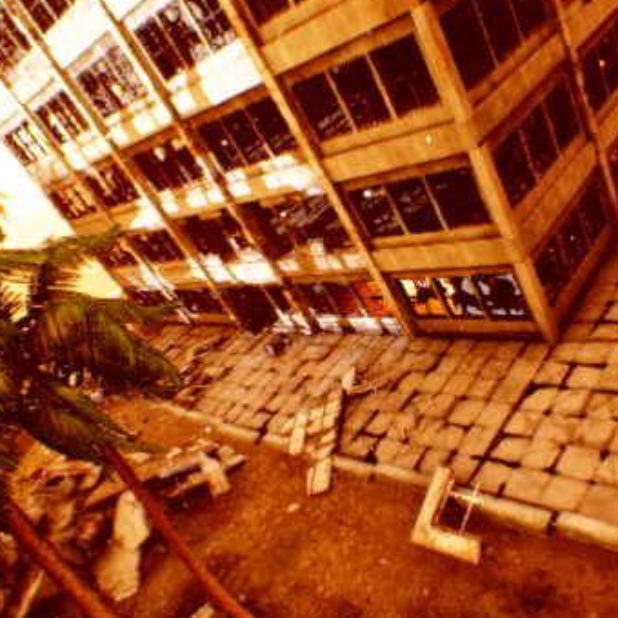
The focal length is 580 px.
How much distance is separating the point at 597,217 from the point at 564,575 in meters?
11.3

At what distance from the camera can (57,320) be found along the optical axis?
8.42 meters

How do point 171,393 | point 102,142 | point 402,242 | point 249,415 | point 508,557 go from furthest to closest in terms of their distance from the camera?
point 102,142 → point 249,415 → point 402,242 → point 508,557 → point 171,393

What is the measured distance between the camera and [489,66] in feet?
42.5

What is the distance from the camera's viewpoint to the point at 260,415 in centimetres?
1978

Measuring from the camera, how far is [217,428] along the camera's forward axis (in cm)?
2026

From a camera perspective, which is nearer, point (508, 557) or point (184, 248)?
point (508, 557)

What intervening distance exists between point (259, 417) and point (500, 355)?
8455mm

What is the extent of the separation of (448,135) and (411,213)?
649 centimetres

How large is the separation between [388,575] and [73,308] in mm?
8009

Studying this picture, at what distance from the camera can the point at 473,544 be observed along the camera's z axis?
10.9 m

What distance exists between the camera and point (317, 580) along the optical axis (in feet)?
40.5

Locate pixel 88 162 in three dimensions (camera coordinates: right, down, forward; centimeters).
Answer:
(-874, -588, 2568)

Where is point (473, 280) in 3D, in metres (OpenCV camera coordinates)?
(4.50, -0.75, 15.31)

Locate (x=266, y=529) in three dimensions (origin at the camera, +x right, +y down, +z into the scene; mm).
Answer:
(-1011, 5635, 14851)

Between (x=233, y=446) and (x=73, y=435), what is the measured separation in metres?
10.7

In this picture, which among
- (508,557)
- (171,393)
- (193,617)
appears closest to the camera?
(171,393)

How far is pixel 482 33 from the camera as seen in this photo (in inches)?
500

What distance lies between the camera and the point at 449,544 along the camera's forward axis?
11.3 m

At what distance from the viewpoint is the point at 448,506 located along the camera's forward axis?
12297 mm

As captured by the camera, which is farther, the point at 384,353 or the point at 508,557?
the point at 384,353

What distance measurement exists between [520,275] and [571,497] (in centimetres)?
556

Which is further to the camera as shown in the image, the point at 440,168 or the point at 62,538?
the point at 62,538
